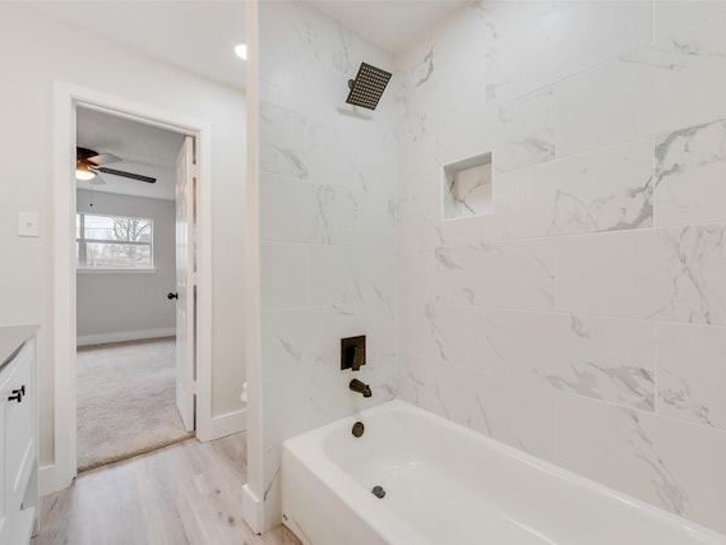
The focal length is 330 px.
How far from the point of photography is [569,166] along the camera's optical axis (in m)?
1.18

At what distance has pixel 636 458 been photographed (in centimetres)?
103

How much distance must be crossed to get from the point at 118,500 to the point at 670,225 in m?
2.59

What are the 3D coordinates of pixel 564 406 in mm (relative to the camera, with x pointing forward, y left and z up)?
(1202, -763, -504)

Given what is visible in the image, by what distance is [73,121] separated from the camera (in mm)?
1828

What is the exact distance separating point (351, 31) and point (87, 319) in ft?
18.7

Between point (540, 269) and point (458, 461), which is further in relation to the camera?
point (458, 461)

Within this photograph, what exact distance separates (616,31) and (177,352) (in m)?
3.19

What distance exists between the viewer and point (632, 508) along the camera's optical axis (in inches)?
39.8

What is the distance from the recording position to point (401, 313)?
189cm

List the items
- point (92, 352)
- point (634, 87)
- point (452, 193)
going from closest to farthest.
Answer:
point (634, 87), point (452, 193), point (92, 352)

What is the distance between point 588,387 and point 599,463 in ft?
0.86

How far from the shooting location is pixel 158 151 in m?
3.59

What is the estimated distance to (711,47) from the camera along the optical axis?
0.89m

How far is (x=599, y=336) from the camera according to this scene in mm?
1111

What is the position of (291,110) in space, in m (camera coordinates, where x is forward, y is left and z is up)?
(1.51, 0.32, 0.75)

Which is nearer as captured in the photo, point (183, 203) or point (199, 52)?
point (199, 52)

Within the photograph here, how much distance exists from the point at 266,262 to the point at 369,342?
2.35ft

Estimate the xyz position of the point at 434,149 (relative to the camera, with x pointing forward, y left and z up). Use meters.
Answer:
(1.69, -0.38, 0.64)

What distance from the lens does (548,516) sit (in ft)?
3.92

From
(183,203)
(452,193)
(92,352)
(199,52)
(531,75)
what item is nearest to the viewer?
(531,75)

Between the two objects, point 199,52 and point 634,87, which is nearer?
point 634,87

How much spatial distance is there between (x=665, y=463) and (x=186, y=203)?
2.81 meters
